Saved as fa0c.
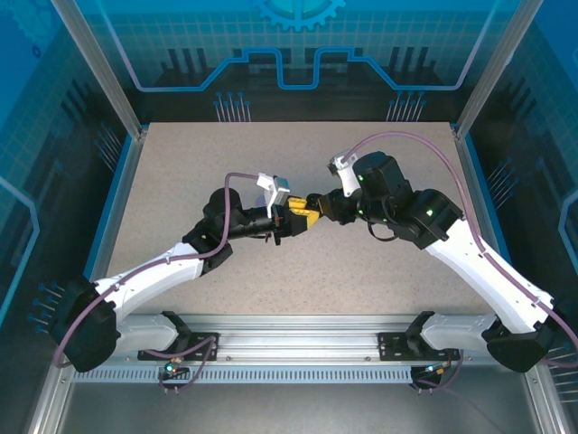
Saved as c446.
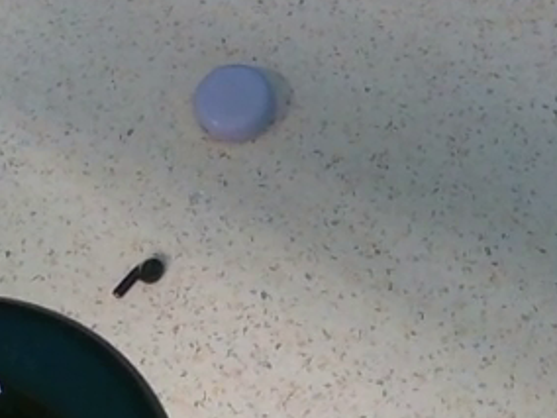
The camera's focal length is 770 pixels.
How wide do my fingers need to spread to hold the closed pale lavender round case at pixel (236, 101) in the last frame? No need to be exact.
Maybe 5 centimetres.
